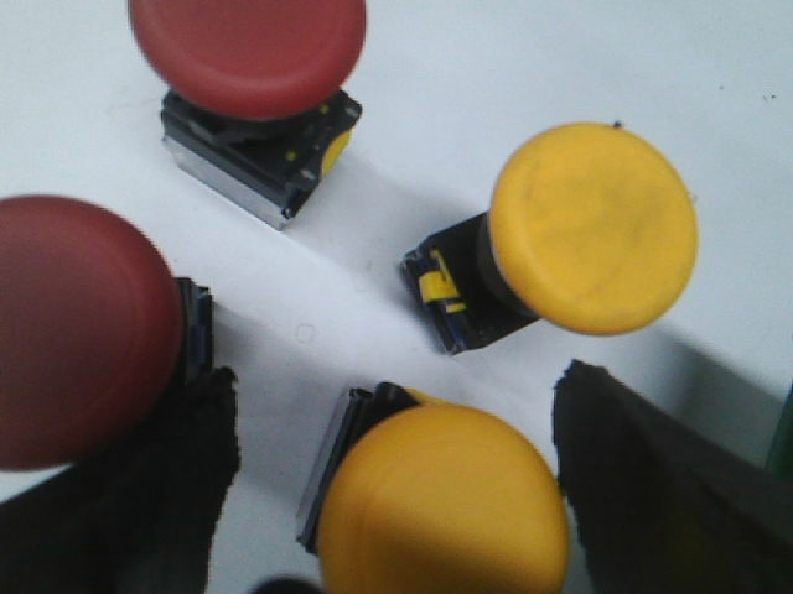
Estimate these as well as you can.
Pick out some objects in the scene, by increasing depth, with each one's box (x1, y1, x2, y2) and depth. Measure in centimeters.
red round push button: [0, 196, 182, 469], 8.5 cm
red round push button: [129, 0, 366, 119], 9.7 cm

